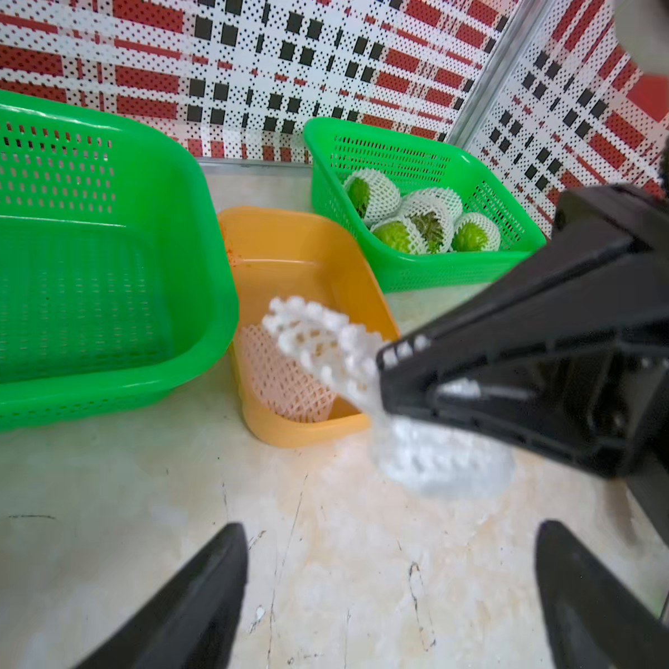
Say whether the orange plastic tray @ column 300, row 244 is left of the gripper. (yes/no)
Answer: yes
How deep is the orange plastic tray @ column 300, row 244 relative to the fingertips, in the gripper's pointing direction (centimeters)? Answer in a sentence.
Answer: The forward distance from the fingertips along the gripper's axis to the orange plastic tray @ column 300, row 244 is 38.4 cm.
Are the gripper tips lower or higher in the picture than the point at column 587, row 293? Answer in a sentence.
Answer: The gripper tips are lower in the picture.
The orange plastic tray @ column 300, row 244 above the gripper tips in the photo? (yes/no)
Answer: Yes.
